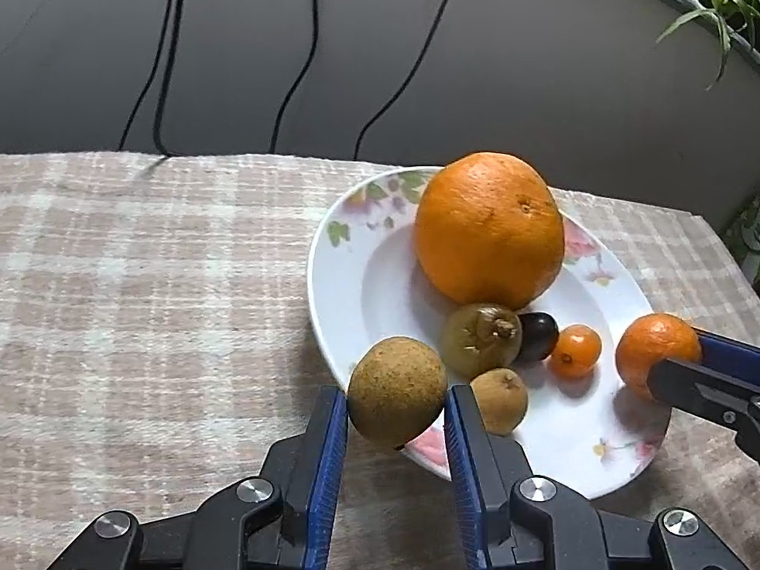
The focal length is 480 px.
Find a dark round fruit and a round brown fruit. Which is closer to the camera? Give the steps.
Dark round fruit: at (536, 335), depth ≈ 20.2 cm
Round brown fruit: at (395, 403), depth ≈ 11.1 cm
Depths: 11.1 < 20.2
Answer: round brown fruit
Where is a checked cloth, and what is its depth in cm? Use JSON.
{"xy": [57, 306], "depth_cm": 16.0}
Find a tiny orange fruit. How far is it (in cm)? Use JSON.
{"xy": [573, 353], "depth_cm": 20.7}
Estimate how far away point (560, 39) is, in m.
0.386
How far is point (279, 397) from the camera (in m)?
0.172
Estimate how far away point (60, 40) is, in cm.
26.9
